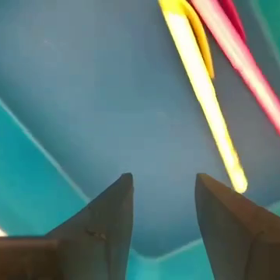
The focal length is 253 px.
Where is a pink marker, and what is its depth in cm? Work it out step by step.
Position in the image: (253, 86)
Opposite edges: (243, 80), (261, 69)
Size in pixels = √((261 - 243)² + (80 - 69)²) = 21 px
Actual size ≈ 1.2 cm
Depth = focal length × actual size / size in pixels = 253 × 1.2 / 21 = 14.5 cm
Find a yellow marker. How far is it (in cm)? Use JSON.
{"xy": [207, 98], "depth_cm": 15.5}
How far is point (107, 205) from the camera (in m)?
0.074
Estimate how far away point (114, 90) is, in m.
0.167
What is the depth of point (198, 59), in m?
0.146
